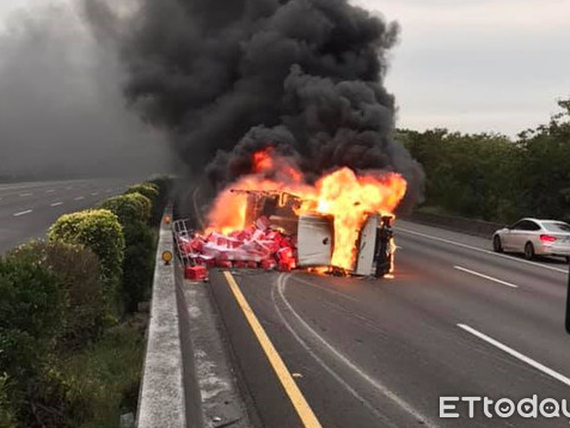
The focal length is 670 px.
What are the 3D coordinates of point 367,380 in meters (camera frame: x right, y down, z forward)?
(0.84, 1.71, 6.81)

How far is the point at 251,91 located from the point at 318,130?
5.81 m

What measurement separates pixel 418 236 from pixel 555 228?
7.88 m

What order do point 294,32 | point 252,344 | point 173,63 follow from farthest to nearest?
point 173,63 > point 294,32 > point 252,344

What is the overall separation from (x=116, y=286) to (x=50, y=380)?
399cm

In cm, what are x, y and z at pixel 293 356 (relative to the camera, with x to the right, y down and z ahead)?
(10, 164, 765)

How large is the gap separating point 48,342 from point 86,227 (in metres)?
3.97

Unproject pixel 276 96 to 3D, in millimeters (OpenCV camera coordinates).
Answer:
(-288, -4078, 23101)

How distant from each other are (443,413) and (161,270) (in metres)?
5.37

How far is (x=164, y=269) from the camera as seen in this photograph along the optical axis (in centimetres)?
1021

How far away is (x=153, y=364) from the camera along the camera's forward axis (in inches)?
197

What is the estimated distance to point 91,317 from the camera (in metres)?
7.80

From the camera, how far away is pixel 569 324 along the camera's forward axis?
2.33 m

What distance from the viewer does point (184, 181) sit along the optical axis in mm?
34582

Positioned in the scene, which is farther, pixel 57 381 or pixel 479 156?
pixel 479 156

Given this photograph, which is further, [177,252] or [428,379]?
[177,252]

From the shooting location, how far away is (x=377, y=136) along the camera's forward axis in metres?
17.2

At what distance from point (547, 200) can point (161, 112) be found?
16.8m

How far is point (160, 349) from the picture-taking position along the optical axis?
18.0ft

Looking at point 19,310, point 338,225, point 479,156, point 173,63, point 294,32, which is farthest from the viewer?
point 479,156

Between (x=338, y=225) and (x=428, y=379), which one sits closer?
(x=428, y=379)

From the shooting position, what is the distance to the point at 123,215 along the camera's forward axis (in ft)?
45.3

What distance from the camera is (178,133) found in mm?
28566
